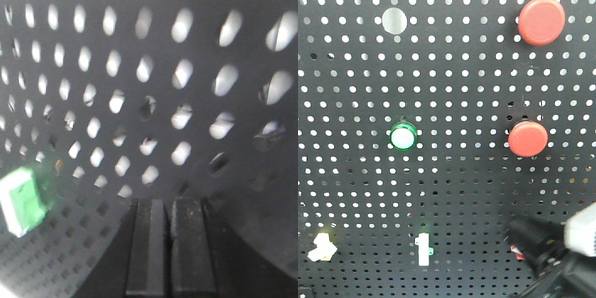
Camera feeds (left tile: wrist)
- Depth of the green-and-white switch located at (23, 200) from the viewer, in inches? Roughly is fine. Digits only.
= 7
